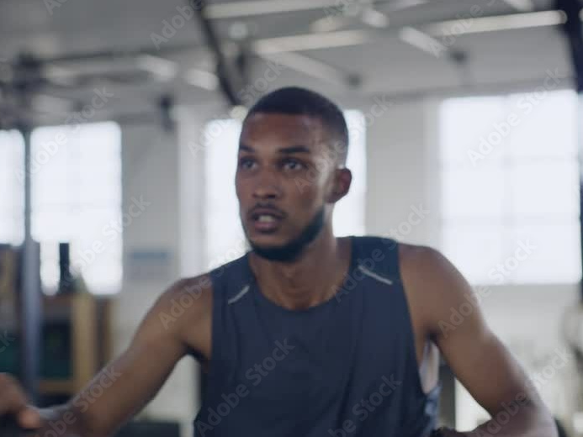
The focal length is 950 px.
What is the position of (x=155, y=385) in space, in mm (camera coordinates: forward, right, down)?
(1809, -260, 319)

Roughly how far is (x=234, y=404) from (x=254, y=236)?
1.01 feet

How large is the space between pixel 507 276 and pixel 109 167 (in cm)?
419

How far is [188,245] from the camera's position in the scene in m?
9.52

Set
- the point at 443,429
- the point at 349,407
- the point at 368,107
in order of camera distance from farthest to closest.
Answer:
the point at 368,107
the point at 349,407
the point at 443,429

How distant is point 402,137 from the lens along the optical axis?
340 inches

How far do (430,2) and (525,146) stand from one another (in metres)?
2.59

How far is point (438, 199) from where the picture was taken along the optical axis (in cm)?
875

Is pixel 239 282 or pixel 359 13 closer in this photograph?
pixel 239 282

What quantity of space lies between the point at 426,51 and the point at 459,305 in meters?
6.26

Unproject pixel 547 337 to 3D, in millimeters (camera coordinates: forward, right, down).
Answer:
(8116, 2183, 1016)

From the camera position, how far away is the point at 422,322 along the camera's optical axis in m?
1.77

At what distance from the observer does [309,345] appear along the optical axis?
175cm

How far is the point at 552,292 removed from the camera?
8234 millimetres

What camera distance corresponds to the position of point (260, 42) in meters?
6.37

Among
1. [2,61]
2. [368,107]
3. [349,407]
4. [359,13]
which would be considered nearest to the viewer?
[349,407]

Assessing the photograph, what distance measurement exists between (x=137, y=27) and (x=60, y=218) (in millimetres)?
3352

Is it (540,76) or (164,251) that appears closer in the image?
(540,76)

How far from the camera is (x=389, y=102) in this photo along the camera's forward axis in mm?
8358

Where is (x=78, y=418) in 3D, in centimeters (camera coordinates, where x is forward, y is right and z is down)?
(172, -39, 36)

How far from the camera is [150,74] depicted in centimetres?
760

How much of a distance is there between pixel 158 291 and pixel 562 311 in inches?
154

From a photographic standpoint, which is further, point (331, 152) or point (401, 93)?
point (401, 93)
